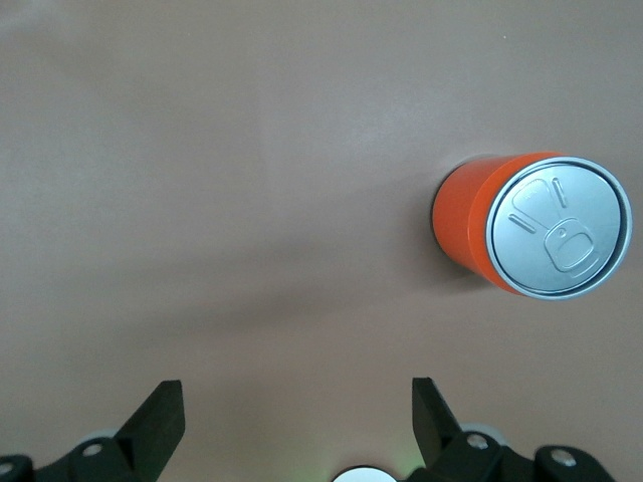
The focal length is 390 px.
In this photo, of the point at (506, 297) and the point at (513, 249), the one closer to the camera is the point at (513, 249).
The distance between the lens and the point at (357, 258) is 655 millimetres.
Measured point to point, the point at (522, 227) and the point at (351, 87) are 336 millimetres apart.
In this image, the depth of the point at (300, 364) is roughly 688 millimetres.
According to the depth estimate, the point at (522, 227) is 441 millimetres from the camera.
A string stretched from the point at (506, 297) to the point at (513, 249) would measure 255 millimetres.
